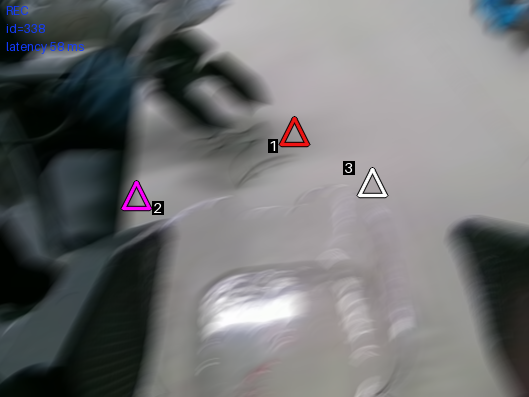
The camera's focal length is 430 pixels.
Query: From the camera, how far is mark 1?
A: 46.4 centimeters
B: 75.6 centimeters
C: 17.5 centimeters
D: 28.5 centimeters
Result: A
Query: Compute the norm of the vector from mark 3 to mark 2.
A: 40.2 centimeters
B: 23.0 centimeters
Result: B
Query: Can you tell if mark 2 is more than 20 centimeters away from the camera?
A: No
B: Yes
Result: B
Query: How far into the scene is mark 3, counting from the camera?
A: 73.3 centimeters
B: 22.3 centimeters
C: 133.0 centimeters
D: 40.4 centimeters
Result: D
